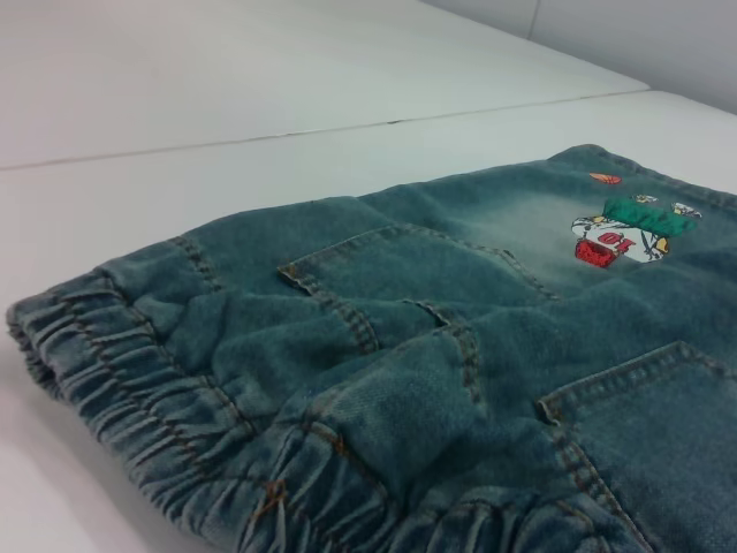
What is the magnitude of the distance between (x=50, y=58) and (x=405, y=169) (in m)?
0.325

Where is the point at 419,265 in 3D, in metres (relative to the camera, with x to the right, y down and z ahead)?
(0.032, -0.008, 0.383)

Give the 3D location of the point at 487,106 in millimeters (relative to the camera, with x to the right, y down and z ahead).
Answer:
(127, -175, 707)

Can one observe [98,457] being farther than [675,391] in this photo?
No

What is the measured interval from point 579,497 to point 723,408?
0.360 ft

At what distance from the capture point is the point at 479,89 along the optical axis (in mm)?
761

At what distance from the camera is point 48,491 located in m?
0.234

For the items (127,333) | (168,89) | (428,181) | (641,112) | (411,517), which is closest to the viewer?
(411,517)

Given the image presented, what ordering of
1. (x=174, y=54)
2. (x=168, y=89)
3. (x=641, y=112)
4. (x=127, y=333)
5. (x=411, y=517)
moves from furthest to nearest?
(x=641, y=112), (x=174, y=54), (x=168, y=89), (x=127, y=333), (x=411, y=517)

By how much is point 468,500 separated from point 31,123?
39.4 centimetres

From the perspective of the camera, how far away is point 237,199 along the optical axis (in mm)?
431

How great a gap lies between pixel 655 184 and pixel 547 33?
564 mm

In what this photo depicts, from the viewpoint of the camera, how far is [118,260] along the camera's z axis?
1.012ft

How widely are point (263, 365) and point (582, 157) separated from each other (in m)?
0.405

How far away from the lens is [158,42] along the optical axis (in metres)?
0.704

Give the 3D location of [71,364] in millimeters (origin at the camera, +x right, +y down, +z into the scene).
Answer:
(-107, 31, 263)

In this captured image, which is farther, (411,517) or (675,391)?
(675,391)

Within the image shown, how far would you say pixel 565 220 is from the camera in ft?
1.565

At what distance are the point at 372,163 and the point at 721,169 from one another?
0.348m

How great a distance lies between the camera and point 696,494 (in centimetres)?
26.3

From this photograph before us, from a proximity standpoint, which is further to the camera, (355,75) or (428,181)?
(355,75)

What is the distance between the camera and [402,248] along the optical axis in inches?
15.61

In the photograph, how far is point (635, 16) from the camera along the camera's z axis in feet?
3.138
